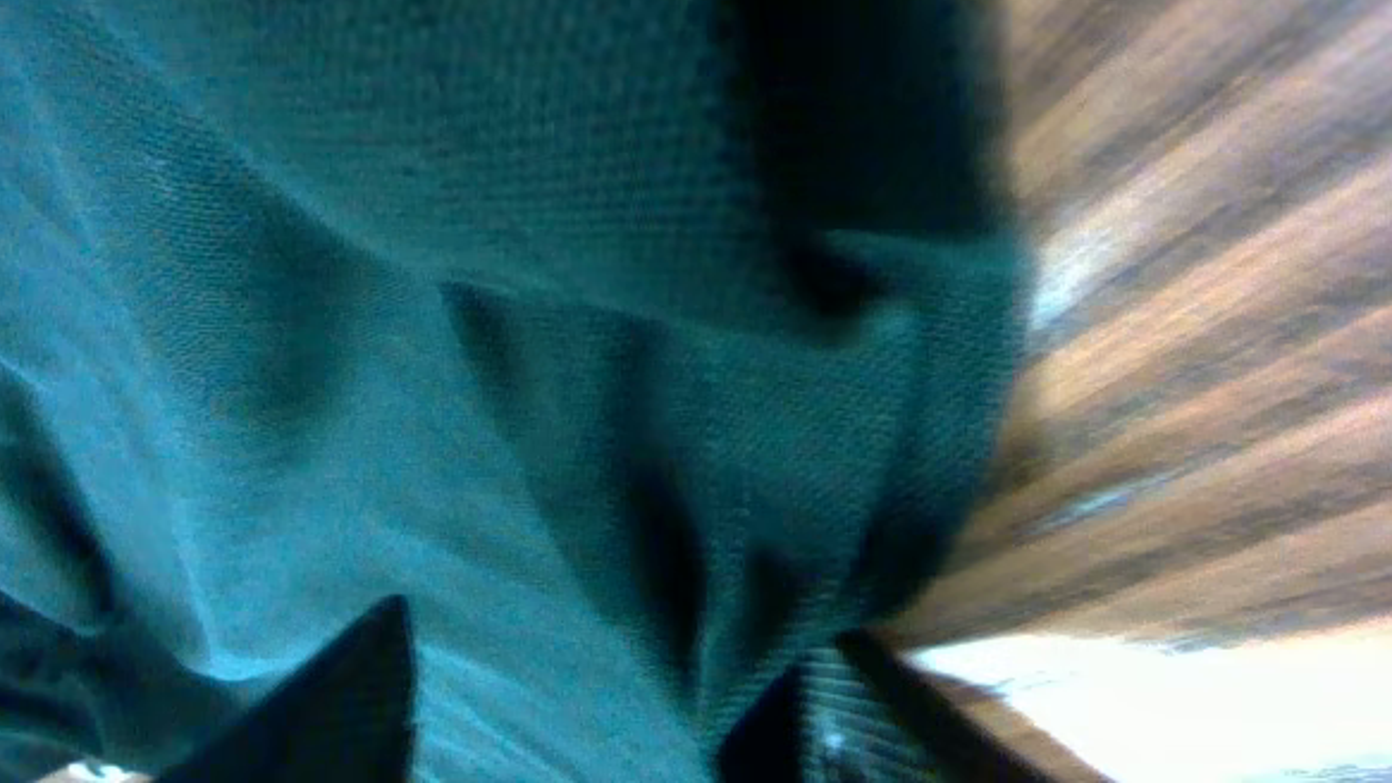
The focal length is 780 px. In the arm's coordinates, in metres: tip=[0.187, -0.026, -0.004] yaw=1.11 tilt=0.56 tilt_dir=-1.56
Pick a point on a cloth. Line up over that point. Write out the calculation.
Cloth: at (447, 268)
Going straight down, the gripper lands at: (640, 604)
Offset right in the picture ≈ -0.024 m
Offset up in the picture ≈ 0.043 m
Picture right, in the arm's axes = (cos(yaw), sin(yaw)) = (cos(1.11), sin(1.11)) = (0.445, 0.896)
Picture up, in the arm's axes = (-sin(yaw), cos(yaw)) = (-0.896, 0.445)
Move = offset right × picture right + offset up × picture up = -0.024 × (0.445, 0.896) + 0.043 × (-0.896, 0.445) = (-0.049, -0.002) m
Target = tip + move = (0.187, -0.026) + (-0.049, -0.002) = (0.138, -0.028) m
Distance to move = √((-0.049)² + (-0.002)²) = 0.049 m
Already lined up (within 0.02 m)? 0.049 ≥ 0.02, so no
